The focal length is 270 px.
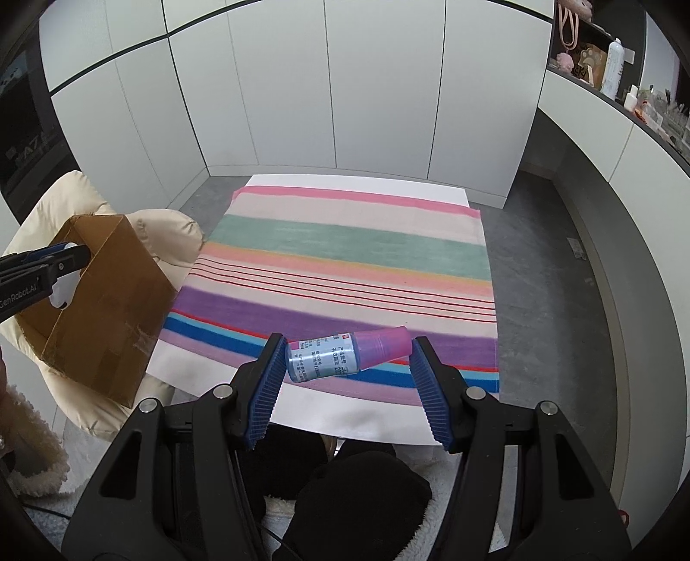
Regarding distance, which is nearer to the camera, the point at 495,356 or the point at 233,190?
the point at 495,356

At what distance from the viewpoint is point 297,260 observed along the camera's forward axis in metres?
0.46

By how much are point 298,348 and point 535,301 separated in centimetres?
110.7

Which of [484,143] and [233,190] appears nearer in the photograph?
[484,143]

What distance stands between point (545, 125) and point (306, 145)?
60.01 inches

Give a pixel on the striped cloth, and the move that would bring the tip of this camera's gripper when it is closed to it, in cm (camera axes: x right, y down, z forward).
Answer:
(345, 268), offset (-0.2, -4.4, 31.8)

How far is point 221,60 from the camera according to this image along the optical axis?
34.92 inches

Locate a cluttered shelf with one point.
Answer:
[604, 56]

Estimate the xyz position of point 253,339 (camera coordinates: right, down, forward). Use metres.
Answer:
(-0.139, 0.100, 0.375)

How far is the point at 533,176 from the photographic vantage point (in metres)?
1.43

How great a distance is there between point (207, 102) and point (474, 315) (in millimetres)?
1571

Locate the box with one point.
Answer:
(99, 311)

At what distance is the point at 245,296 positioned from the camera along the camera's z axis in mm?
420

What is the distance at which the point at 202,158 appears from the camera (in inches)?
56.24

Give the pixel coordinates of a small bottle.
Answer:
(345, 356)

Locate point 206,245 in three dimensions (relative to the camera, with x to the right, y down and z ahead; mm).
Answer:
(-286, -56, 490)

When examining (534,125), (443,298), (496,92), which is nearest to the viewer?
(443,298)

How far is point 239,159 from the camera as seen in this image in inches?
55.17

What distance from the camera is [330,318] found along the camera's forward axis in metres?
0.39

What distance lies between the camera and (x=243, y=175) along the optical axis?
4.898 feet

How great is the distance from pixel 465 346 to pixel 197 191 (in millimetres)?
1686
